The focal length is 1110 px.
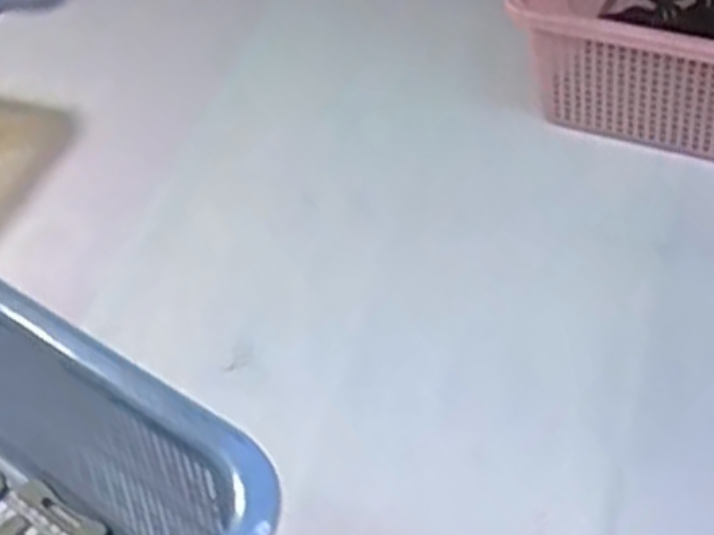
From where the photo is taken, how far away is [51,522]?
0.51 m

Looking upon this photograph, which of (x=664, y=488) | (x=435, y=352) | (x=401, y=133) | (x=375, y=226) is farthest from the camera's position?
(x=401, y=133)

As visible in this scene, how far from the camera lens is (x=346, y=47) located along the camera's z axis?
3.595 feet

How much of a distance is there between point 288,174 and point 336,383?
22.1 cm

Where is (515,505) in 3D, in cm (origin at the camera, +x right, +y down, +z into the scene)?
(9.8, 14.6, 68.9)

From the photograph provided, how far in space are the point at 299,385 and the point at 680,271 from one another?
301mm

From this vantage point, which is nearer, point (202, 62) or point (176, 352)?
point (176, 352)

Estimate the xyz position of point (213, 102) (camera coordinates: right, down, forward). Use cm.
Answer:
(-12.7, -14.7, 99.2)

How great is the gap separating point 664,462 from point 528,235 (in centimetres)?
23.9

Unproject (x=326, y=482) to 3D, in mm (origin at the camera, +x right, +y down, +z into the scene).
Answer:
(-18, 135, 713)

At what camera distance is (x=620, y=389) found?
742 mm

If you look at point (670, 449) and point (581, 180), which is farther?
point (581, 180)

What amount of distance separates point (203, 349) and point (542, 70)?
0.35m

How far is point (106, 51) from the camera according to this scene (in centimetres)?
105.2

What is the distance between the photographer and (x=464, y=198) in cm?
90.8

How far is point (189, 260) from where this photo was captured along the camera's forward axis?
2.849 feet

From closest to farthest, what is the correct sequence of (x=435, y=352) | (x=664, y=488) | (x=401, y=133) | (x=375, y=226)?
(x=664, y=488)
(x=435, y=352)
(x=375, y=226)
(x=401, y=133)

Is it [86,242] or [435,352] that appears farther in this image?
[86,242]

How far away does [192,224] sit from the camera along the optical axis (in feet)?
2.93

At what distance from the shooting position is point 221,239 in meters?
0.88

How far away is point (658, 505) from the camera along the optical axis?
2.218 ft

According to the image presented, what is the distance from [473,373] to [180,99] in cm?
39.9

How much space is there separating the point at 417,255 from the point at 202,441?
1.556 feet
